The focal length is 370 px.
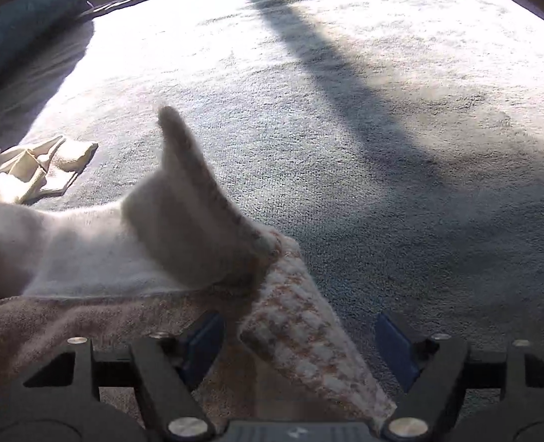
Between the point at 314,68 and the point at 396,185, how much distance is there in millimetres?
259

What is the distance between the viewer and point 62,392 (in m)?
0.06

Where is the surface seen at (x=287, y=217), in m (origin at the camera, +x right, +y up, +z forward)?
(0.013, 0.003, 0.334)

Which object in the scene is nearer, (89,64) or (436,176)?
(436,176)

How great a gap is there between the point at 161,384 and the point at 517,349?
0.281 feet

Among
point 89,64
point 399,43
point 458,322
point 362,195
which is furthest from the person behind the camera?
point 89,64

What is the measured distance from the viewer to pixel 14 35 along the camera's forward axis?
2.434ft

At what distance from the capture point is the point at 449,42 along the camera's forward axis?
0.54 m

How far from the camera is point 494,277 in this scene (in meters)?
0.26

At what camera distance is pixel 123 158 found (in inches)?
17.29

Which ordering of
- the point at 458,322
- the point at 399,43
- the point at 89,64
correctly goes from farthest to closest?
the point at 89,64 → the point at 399,43 → the point at 458,322

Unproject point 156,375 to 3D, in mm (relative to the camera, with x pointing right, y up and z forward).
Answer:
(-26, -34, 76)

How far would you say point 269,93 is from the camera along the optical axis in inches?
18.91

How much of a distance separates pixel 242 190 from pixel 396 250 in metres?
0.16

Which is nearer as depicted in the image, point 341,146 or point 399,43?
point 341,146

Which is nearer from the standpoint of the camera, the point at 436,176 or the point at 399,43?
the point at 436,176

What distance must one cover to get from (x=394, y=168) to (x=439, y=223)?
7.8 cm

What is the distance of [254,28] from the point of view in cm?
65.6

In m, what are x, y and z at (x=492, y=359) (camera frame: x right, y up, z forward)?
(0.054, -0.034, 0.076)

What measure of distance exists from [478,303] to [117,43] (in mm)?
882

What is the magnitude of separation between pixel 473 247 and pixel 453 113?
202 mm

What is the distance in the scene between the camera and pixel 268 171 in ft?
1.24

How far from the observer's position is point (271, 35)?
62.2 centimetres
